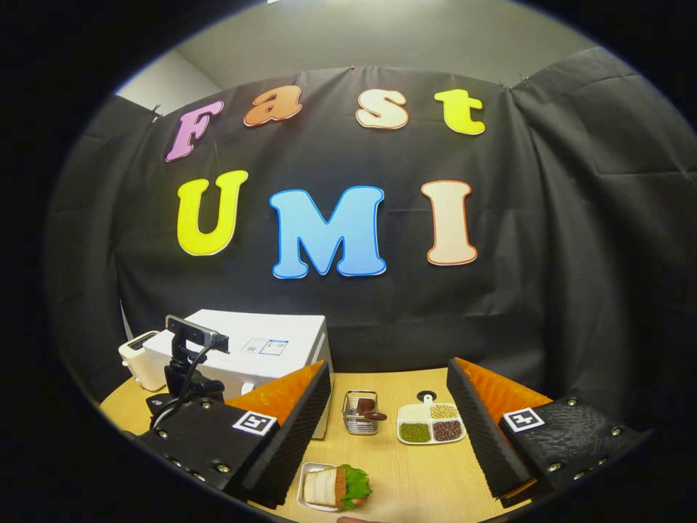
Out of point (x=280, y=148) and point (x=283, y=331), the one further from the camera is point (x=280, y=148).
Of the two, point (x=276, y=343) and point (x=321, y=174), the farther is point (x=321, y=174).
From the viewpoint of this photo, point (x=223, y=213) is 67.1 centimetres away.
